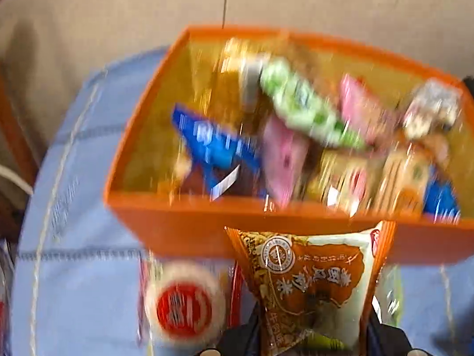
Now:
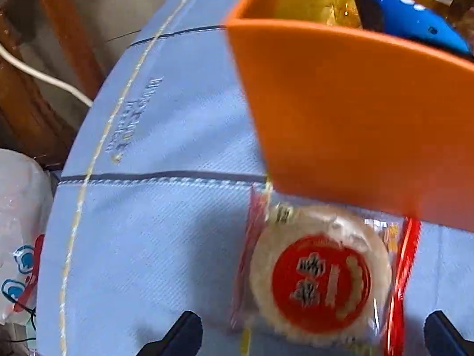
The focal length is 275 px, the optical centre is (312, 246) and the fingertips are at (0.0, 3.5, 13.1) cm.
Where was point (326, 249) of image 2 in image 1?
[183, 290]
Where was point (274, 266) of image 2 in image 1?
[155, 302]
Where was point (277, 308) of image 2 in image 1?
[161, 327]
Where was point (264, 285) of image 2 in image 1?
[153, 315]
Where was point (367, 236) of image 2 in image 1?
[205, 278]
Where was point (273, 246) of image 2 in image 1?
[153, 291]
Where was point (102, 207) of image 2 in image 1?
[52, 275]
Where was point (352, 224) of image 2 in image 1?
[196, 273]
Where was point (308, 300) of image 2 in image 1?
[177, 321]
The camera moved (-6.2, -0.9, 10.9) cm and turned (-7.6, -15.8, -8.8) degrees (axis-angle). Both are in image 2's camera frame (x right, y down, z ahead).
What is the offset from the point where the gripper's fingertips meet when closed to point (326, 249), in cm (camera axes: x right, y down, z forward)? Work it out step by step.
In image 1: (183, 290)
Lens distortion: too large to triangulate
Depth by eye ≈ 14.5 cm
Right of the camera = (x − centre x) × depth ÷ focal length = (326 − 312) × 14.5 ÷ 275 = 0.7 cm
Down from the camera = (y − centre y) × depth ÷ focal length = (249 − 246) × 14.5 ÷ 275 = 0.2 cm
Offset = (right, down, depth) − fingertips = (0.7, 0.2, 14.5) − (0.0, 3.5, 13.1) = (0.7, -3.3, 1.4) cm
Between the fingers? no
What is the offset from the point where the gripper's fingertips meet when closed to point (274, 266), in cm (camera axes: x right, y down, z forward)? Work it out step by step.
In image 1: (155, 302)
Lens distortion: too large to triangulate
Depth by eye ≈ 14.5 cm
Right of the camera = (x − centre x) × depth ÷ focal length = (274 − 312) × 14.5 ÷ 275 = -2.0 cm
Down from the camera = (y − centre y) × depth ÷ focal length = (266 − 246) × 14.5 ÷ 275 = 1.1 cm
Offset = (right, down, depth) − fingertips = (-2.0, 1.1, 14.5) − (0.0, 3.5, 13.1) = (-2.0, -2.4, 1.4) cm
Between the fingers? no
